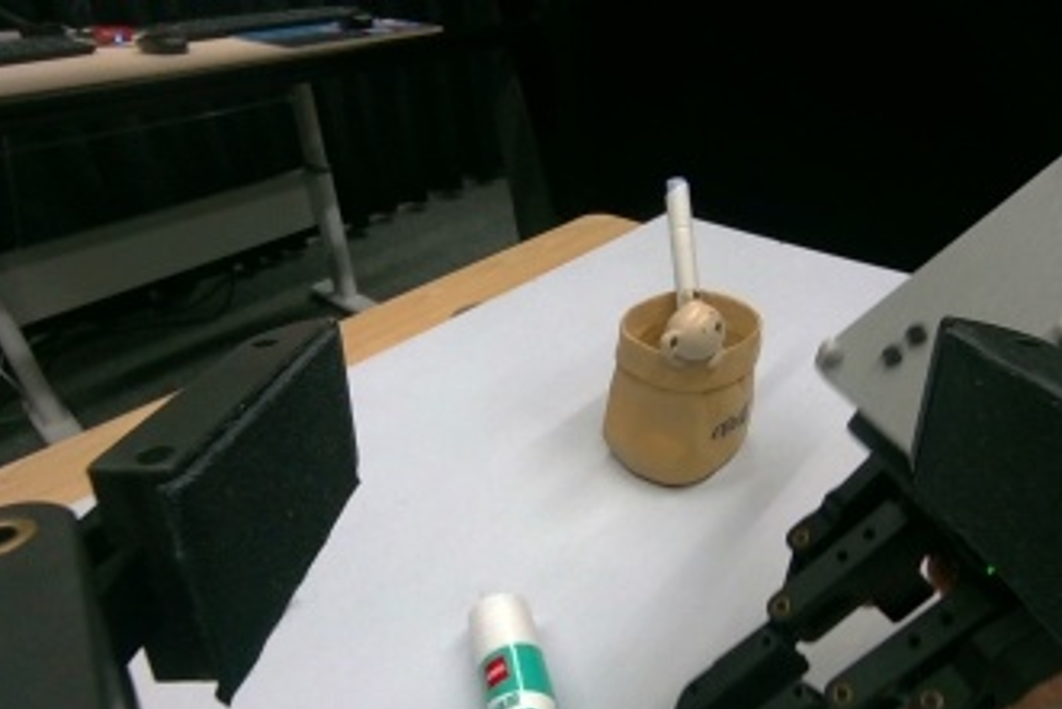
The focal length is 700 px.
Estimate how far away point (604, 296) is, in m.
0.561
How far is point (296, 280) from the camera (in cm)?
217.6
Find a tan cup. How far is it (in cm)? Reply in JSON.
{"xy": [678, 405], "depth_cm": 34.2}
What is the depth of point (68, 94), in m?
0.955
